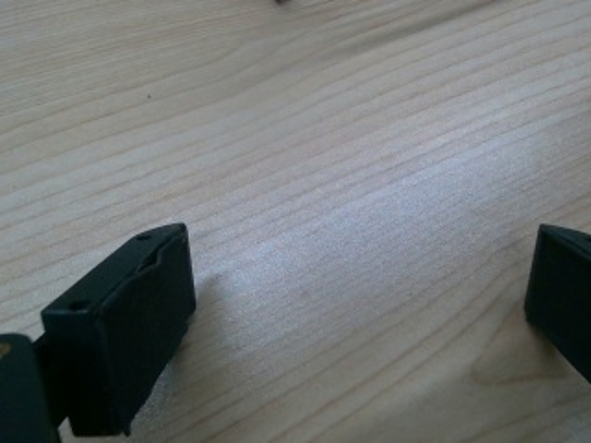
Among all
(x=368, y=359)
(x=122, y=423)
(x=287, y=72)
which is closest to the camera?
(x=122, y=423)

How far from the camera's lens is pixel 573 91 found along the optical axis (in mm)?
131

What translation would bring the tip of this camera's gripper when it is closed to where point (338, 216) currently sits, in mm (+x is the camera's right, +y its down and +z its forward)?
(-4, -9, 1)

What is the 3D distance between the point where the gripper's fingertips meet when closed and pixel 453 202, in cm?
3.2

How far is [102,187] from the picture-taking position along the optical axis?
12.3 centimetres

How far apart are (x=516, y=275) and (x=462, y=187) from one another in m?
0.029

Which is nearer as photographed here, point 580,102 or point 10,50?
point 580,102

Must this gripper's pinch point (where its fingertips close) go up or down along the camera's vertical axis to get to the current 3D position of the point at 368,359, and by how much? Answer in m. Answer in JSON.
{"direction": "down", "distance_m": 0.026}

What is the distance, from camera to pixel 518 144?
0.401 ft

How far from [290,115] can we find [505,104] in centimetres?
7.2

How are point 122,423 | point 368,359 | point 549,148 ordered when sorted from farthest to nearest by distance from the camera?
point 549,148, point 368,359, point 122,423

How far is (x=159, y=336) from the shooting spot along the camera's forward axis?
7.7cm

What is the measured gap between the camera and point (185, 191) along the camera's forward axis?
121 mm

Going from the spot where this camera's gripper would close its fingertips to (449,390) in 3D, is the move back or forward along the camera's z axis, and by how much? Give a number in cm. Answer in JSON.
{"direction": "back", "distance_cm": 2.2}

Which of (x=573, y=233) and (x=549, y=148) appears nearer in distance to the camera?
(x=573, y=233)

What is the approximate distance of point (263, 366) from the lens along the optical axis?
0.317 feet

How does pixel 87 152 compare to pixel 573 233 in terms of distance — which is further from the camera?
pixel 87 152

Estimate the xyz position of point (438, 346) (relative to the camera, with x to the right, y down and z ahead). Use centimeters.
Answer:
(3.5, 3.1, 9.6)

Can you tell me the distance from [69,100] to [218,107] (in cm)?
5.2

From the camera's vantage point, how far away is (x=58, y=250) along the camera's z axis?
0.375 feet

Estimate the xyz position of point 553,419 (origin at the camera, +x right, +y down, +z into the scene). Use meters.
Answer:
(0.058, 0.045, 0.087)

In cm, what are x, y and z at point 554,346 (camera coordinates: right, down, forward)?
(5.9, 2.9, 8.8)

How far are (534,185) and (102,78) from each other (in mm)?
147

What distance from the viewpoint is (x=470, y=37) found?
14.6 centimetres

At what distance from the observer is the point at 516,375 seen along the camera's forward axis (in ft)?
0.300

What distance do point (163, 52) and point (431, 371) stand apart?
0.138m
